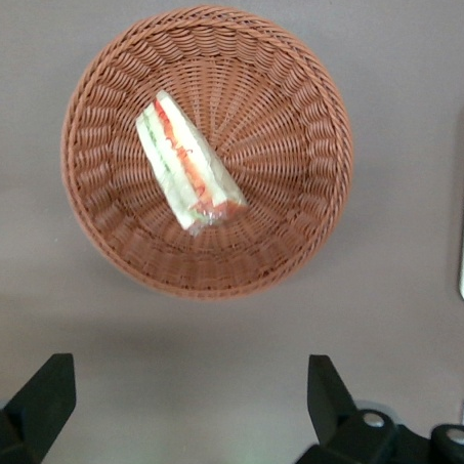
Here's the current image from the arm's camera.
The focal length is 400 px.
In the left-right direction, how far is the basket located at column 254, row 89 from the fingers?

Right 0.045 meters

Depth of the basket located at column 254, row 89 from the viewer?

0.413 meters

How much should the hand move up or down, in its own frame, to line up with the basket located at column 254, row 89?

Up 0.157 meters

